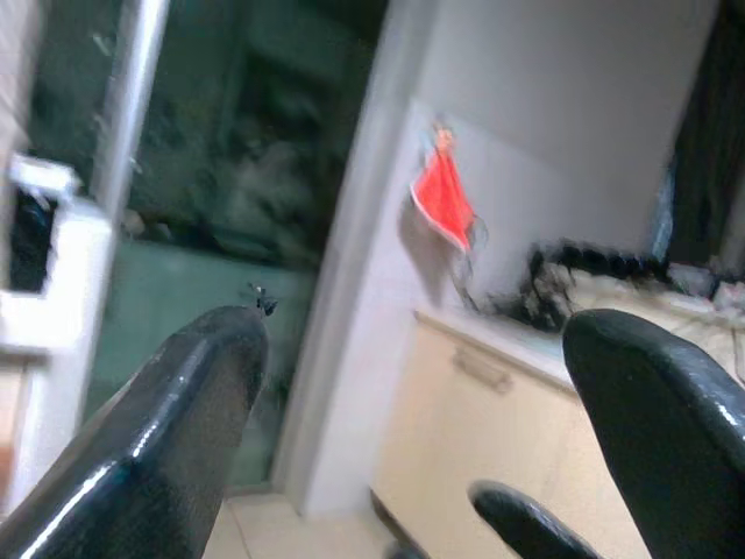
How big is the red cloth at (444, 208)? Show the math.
Real size ≈ 22.8 cm
Edges: (427, 164), (460, 248)
Apparent size = √((460 - 427)² + (248 - 164)²) = 90 px
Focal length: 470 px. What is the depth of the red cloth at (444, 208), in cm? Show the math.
Depth = focal length · real size / apparent size = 470 · 22.8 / 90 = 119.1 cm
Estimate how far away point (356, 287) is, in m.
1.204
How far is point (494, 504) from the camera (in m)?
0.195
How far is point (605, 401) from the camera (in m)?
0.086
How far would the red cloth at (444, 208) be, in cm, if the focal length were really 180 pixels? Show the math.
Depth = focal length · real size / apparent size = 180 · 22.8 / 90 = 45.6 cm
